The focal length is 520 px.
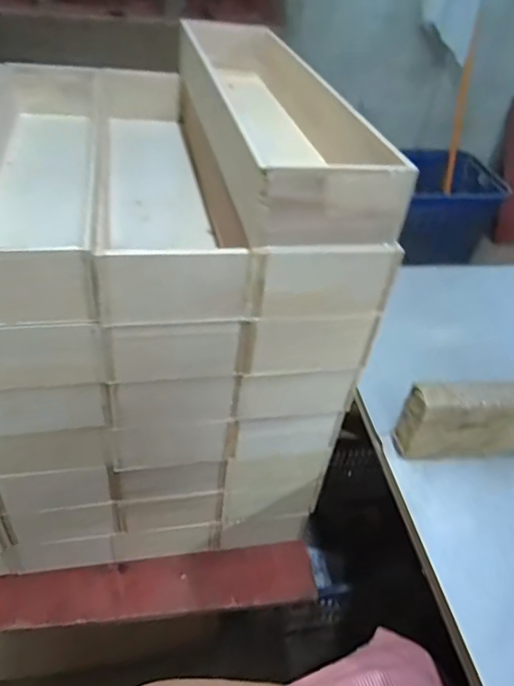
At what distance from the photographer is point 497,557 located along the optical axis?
0.613 meters

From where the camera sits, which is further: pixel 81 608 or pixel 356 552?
pixel 356 552

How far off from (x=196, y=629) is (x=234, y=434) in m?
0.687

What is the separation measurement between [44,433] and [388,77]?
2.254 meters

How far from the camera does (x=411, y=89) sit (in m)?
2.289

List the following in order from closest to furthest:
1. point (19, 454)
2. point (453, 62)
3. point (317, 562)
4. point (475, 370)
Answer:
1. point (19, 454)
2. point (475, 370)
3. point (317, 562)
4. point (453, 62)

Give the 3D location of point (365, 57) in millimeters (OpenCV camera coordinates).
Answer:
(461, -1213, 2198)

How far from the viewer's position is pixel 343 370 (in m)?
0.592

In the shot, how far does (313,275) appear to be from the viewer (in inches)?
20.45

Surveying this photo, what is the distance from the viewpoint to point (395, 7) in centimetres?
204.9

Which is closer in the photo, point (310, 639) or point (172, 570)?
point (172, 570)

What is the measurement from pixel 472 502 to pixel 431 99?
215.3 cm

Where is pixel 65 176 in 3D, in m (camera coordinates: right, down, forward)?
(-0.237, -0.206, 0.641)

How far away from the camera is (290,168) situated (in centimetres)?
41.6

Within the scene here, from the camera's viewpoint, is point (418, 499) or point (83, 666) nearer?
point (418, 499)

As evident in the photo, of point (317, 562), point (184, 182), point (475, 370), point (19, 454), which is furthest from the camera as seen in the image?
point (317, 562)

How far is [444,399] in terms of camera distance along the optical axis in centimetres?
62.4

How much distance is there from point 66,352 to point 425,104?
7.628 ft

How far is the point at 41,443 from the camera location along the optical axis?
594 millimetres

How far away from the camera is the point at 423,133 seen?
2418 millimetres

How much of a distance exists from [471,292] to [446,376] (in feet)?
0.530

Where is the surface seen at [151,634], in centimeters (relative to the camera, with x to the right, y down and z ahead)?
(-21.6, 59.7, 106.9)

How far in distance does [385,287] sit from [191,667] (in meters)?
0.948
